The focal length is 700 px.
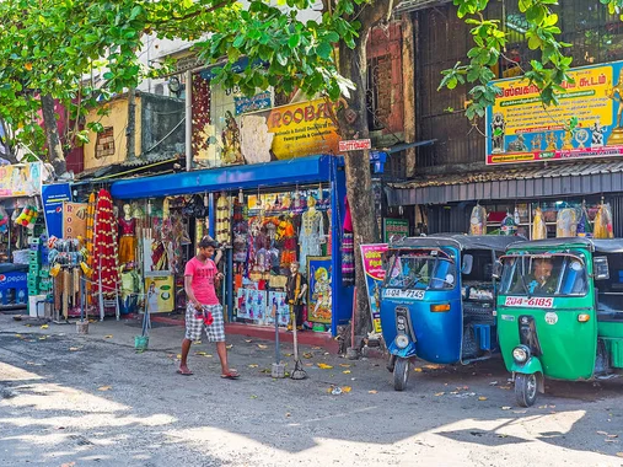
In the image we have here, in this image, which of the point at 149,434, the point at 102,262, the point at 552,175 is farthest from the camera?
the point at 102,262

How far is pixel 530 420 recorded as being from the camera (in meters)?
7.41

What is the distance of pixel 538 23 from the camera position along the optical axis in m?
9.31

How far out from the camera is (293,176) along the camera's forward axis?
40.7 feet

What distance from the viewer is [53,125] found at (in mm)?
17802

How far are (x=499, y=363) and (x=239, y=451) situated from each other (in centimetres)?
593

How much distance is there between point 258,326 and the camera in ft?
46.3

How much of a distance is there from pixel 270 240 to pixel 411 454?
8.30 metres

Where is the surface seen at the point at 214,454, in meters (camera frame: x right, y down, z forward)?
(-0.84, 1.90, 6.04)

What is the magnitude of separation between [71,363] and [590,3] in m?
10.1

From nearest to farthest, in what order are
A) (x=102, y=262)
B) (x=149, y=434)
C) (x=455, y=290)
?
(x=149, y=434) → (x=455, y=290) → (x=102, y=262)

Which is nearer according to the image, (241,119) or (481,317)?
(481,317)

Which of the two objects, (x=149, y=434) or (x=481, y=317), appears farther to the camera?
(x=481, y=317)

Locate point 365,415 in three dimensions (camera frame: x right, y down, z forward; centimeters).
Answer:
(58, 197, 762)

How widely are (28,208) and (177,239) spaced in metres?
4.18

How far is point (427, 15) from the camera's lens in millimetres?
13462

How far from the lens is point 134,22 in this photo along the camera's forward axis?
1011 cm

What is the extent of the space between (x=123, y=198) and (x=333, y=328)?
6826 mm

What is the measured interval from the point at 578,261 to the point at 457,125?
208 inches

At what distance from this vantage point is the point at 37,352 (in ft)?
37.7

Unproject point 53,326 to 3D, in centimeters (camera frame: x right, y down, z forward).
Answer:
(-549, 197, 1483)

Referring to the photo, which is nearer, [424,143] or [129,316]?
[424,143]

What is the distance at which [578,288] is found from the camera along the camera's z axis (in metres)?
8.18
